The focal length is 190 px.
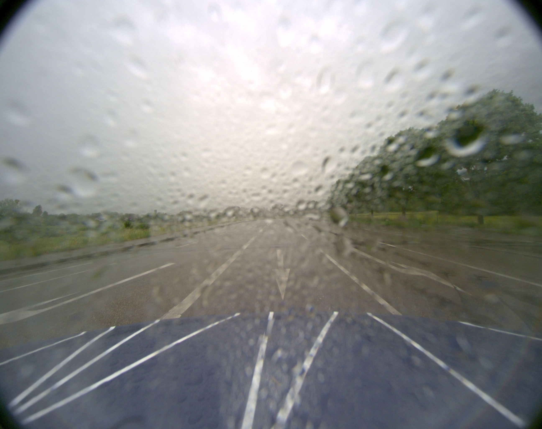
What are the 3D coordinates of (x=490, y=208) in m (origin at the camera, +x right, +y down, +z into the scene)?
(48.90, -1.73, 42.56)

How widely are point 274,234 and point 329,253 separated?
821cm

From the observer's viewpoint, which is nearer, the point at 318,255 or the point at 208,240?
the point at 318,255

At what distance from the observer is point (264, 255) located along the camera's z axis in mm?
7848

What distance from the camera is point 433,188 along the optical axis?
22510 millimetres

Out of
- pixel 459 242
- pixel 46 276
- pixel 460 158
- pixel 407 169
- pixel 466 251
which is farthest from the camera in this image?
pixel 407 169

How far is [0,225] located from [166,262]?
40.8 metres

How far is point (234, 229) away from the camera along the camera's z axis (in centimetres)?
2238

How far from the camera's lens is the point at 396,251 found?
311 inches

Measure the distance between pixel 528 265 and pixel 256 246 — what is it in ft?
31.5

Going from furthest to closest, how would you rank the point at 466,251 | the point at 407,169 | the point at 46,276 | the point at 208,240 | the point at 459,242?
the point at 407,169, the point at 208,240, the point at 459,242, the point at 466,251, the point at 46,276

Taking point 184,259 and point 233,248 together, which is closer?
point 184,259

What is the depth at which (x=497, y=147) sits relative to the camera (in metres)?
13.9

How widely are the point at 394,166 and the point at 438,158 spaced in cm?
791

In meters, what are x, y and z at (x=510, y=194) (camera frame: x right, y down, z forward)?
(50.99, -4.73, 40.62)

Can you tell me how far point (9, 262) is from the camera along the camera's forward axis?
8.13 m

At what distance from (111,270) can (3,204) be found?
40.7 metres

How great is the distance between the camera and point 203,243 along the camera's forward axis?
1223 cm

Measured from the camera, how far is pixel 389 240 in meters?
10.7

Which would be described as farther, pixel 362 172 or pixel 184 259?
pixel 362 172

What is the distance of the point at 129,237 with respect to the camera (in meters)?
14.1

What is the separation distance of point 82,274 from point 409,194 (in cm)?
3207

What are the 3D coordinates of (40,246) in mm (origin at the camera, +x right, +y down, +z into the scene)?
(-12766, 1645, 10470)
